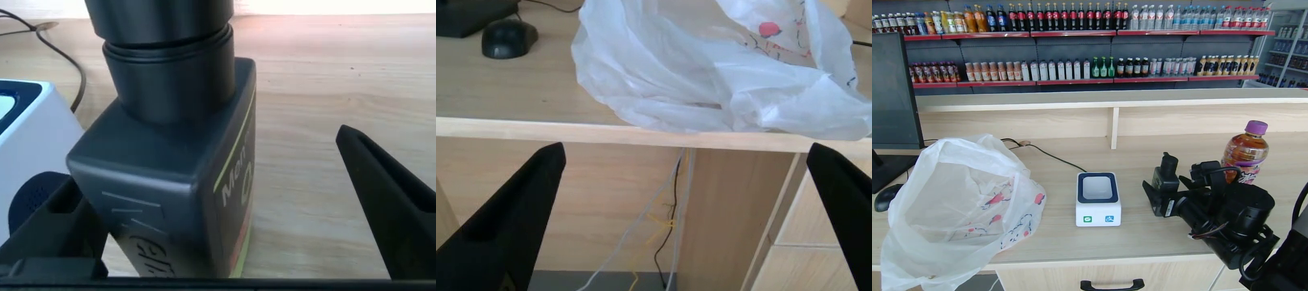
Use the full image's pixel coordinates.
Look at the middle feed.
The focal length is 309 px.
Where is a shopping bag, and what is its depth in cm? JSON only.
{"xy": [695, 53], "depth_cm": 19.0}
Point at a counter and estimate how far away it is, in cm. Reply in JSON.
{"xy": [455, 101], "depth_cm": 27.8}
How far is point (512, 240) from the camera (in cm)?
8.1
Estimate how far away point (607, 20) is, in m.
0.260
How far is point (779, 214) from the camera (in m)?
0.355
